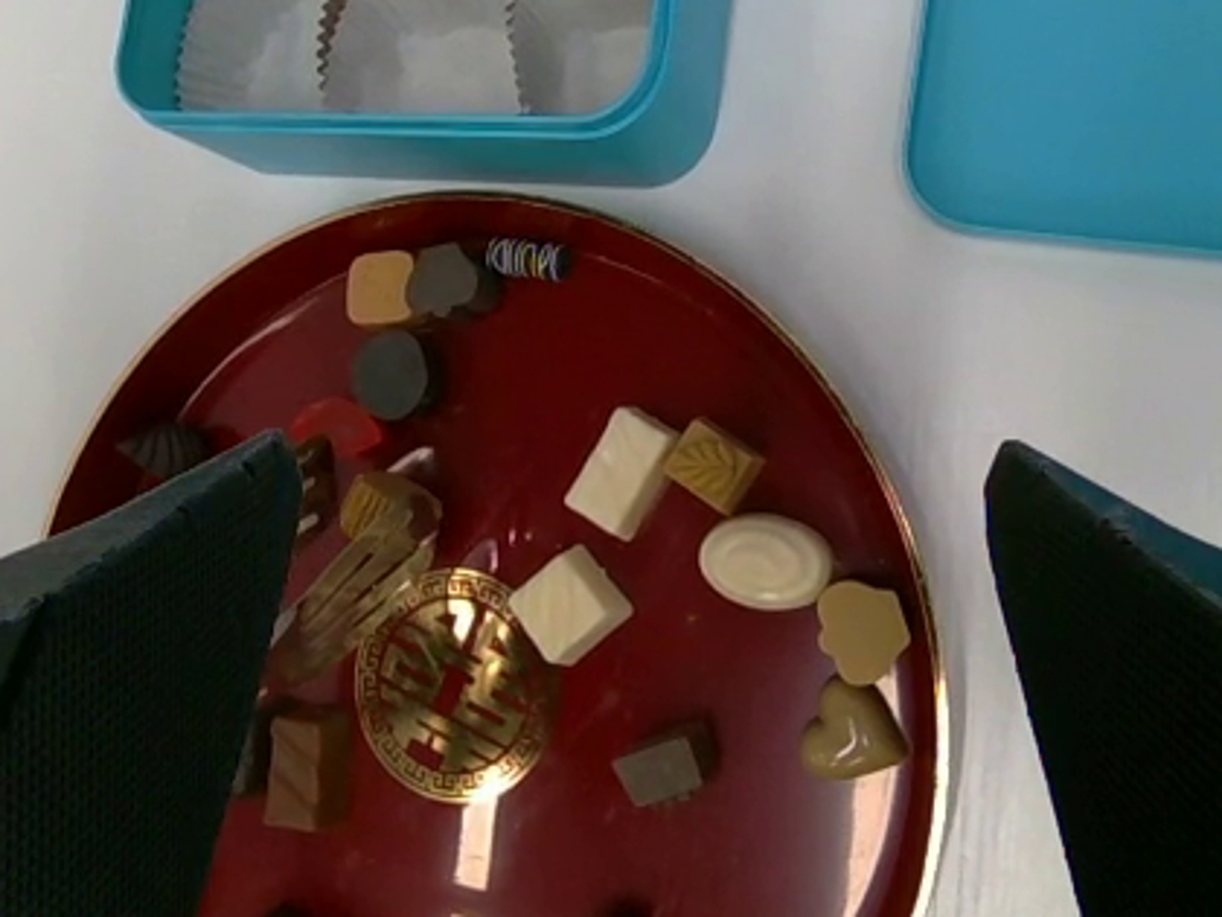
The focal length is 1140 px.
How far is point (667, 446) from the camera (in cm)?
32.8
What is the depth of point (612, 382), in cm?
34.8
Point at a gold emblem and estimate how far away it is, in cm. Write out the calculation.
Pixel: (449, 688)
Edges: (402, 600), (502, 794)
Apparent size = √((502 − 402)² + (794 − 600)²) = 218 px
Actual size ≈ 6.6 cm
Depth = focal length × actual size / apparent size = 1140 × 6.6 / 218 = 34.5 cm
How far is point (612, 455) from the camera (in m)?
0.331
